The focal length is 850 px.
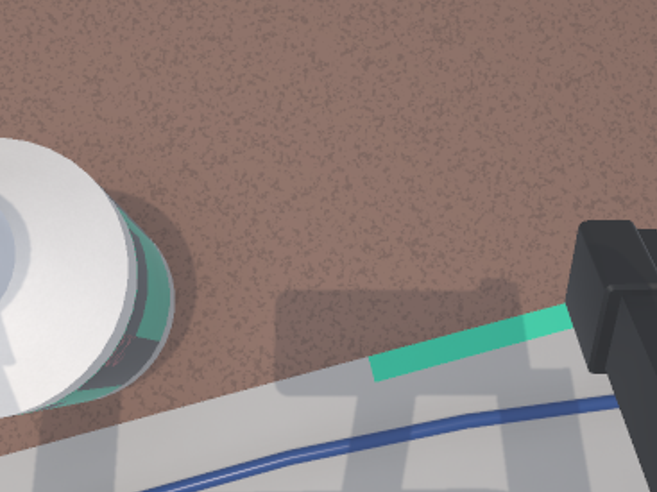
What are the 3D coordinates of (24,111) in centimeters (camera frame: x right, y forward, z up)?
(-10.5, 29.3, 4.6)

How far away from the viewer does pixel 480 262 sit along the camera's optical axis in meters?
0.296

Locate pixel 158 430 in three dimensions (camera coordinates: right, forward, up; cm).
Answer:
(-5.5, 28.0, -5.9)

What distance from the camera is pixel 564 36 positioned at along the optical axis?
1.015 ft

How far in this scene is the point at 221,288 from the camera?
28.9 centimetres

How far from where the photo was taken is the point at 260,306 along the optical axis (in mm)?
289

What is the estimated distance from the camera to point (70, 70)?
0.296m

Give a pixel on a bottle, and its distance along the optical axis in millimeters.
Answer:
(9, 281), 164 millimeters

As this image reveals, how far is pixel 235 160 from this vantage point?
295mm

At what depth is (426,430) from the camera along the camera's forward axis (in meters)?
0.281

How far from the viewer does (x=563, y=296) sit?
29.6 cm
